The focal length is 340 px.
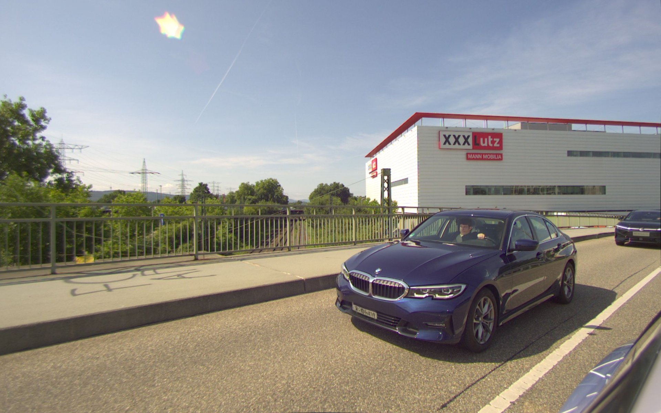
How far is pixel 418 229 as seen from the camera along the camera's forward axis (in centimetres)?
548

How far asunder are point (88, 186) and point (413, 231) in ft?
165

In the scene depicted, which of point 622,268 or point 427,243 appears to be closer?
point 427,243

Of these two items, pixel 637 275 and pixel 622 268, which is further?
pixel 622 268

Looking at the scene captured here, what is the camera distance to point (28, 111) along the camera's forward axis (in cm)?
3122

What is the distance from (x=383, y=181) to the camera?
15070 mm

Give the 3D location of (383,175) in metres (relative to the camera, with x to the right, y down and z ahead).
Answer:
(2.55, -1.14, 15.11)

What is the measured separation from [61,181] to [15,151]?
519 cm

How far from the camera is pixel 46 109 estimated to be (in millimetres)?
31868

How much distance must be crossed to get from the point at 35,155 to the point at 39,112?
392 centimetres

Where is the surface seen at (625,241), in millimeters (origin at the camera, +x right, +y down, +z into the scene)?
(12808, 1590, 14640)

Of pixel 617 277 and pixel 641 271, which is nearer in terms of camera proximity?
pixel 617 277

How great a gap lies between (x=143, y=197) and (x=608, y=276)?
6733 centimetres

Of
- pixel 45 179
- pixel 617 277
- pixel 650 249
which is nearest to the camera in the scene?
pixel 617 277

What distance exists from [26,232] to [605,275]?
2314cm

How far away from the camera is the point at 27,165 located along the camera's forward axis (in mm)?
31837

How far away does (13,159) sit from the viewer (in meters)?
29.8

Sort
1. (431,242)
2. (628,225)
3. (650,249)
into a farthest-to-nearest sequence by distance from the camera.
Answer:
(628,225) > (650,249) > (431,242)

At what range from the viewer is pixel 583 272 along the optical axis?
7.77 m

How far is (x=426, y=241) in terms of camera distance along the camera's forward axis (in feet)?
15.1

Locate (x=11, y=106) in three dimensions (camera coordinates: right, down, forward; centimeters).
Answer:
(-3170, -931, 3443)

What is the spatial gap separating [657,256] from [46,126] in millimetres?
42588

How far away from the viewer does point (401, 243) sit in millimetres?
4567
